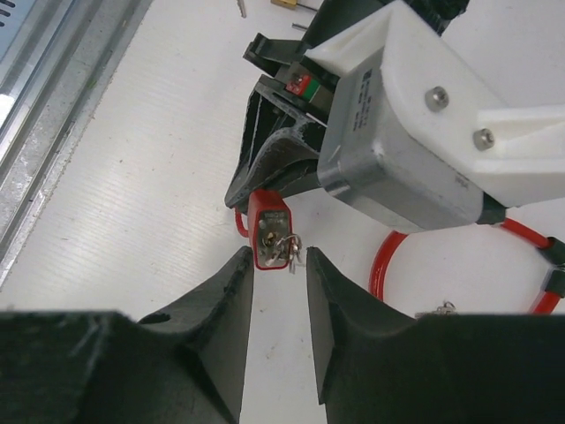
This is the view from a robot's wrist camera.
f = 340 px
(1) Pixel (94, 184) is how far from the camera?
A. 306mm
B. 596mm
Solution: A. 306mm
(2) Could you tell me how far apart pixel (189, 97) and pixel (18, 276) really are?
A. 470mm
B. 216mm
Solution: B. 216mm
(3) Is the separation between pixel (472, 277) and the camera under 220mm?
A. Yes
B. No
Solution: B. No
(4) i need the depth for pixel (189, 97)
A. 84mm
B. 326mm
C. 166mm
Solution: B. 326mm
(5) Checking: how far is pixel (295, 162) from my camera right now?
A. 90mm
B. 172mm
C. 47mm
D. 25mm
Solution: B. 172mm
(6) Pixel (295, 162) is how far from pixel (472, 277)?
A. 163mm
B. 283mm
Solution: B. 283mm
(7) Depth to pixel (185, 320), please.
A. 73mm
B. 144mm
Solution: A. 73mm
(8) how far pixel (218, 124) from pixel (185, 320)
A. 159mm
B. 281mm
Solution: B. 281mm
